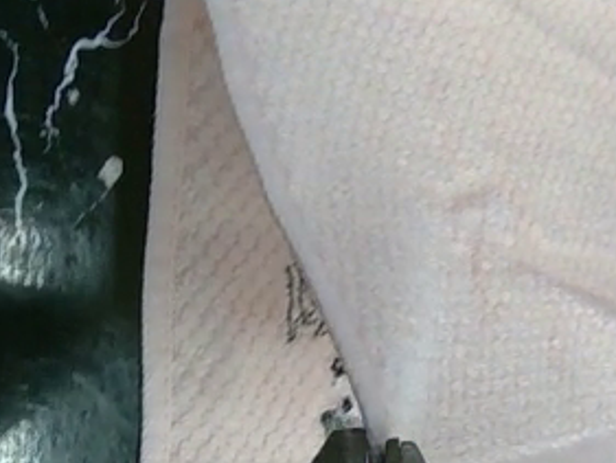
Give me the depth of the surface at (270, 71). Answer in cm. No need to be exact.

20 cm.

The surface at (204, 119) is less than 38 cm from camera, true? Return a boolean.

True

Quick one: depth of the surface at (268, 165) in cm? No need to be exact.

20 cm.

Depth of the surface at (599, 207) from the viewer in cm? No need to be exact.

25 cm.

Please report the distance between the lens and the surface at (158, 411). Answer in cm. No need to be exact.

22 cm.

How far from the camera would you say the surface at (327, 58) is in cm? No need to be exact.

21 cm.

depth of the surface at (294, 161)
Answer in cm. No need to be exact.

20 cm.

